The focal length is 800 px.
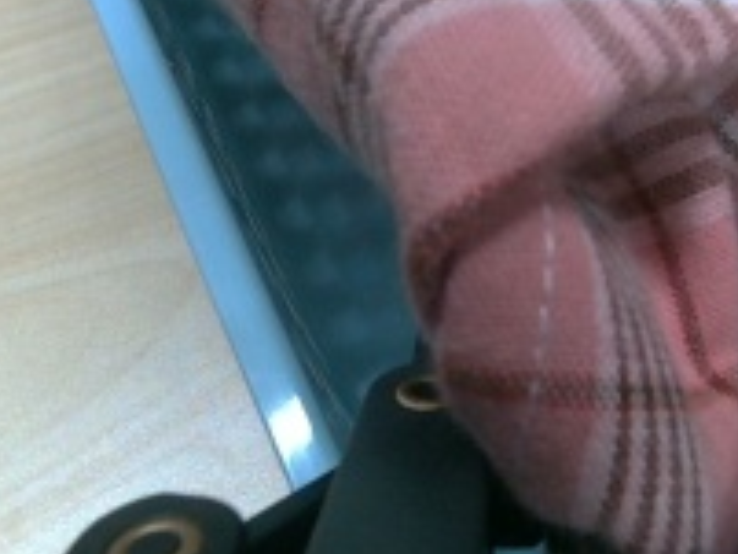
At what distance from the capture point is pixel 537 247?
0.198 feet

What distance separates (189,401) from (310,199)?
5.2cm

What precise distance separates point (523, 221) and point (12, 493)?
0.15 metres

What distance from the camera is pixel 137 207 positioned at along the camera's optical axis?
201mm

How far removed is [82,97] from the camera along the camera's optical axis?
0.21 meters

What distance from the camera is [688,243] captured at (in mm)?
68

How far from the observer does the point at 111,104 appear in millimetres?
212

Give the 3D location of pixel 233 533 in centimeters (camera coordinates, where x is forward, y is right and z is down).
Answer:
(6.4, -1.0, 1.9)

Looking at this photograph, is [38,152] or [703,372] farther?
[38,152]

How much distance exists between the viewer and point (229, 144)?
7.78 inches

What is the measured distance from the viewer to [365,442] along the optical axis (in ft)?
0.24

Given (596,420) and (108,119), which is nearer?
(596,420)

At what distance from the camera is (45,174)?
0.21 meters

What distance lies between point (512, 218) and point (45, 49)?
0.19 metres

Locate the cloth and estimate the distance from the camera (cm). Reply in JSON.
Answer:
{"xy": [600, 383], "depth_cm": 6.1}

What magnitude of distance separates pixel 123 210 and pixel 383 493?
15.2 cm

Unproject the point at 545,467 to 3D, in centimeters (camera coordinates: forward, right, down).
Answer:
(6.4, 1.4, 1.5)
